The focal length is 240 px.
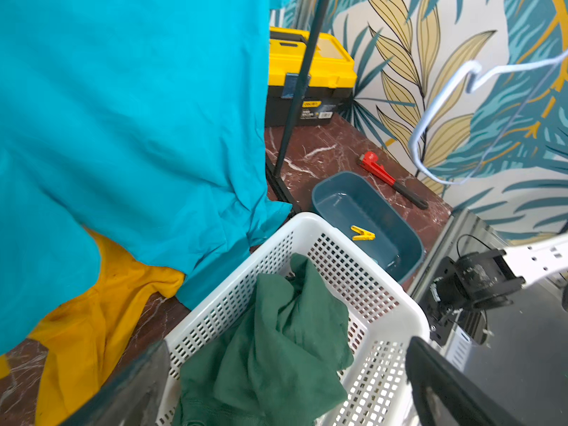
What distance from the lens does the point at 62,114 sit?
15.3cm

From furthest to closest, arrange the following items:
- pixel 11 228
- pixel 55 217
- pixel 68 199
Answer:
pixel 68 199
pixel 55 217
pixel 11 228

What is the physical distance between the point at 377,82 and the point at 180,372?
794 mm

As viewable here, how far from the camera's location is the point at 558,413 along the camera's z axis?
1.421ft

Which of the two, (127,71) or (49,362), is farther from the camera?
(49,362)

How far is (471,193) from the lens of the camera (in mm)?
667

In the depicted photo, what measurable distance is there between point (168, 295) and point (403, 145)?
2.411 ft

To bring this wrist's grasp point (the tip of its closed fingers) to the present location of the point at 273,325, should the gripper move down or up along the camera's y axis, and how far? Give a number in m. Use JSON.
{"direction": "down", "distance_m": 0.072}

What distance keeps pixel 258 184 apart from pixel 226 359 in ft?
0.99

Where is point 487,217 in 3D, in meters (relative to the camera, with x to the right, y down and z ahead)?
(0.581, 0.011, 0.668)

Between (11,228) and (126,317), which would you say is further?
(126,317)

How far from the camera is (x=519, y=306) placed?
544mm

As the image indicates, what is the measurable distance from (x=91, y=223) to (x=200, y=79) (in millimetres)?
179

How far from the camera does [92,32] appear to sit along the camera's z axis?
0.14 metres

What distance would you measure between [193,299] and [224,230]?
117mm

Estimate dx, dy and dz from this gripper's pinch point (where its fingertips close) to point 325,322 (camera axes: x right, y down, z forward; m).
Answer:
(0.057, 0.095, 0.242)

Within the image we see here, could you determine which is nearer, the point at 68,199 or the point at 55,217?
the point at 55,217

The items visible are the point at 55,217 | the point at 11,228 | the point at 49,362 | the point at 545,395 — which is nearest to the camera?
the point at 11,228

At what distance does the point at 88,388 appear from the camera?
0.30 m

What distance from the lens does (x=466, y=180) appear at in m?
0.66

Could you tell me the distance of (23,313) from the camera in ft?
0.45

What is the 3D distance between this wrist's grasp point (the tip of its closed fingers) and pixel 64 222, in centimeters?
18.3

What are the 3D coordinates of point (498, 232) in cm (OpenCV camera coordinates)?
(61.3, 5.3, 66.9)

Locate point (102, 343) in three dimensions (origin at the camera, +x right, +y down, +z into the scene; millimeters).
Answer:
(-252, 170, 336)

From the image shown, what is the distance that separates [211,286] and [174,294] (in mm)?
57

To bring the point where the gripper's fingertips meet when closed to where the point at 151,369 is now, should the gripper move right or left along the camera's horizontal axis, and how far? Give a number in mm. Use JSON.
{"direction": "left", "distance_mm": 47}

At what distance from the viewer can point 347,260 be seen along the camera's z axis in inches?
16.06
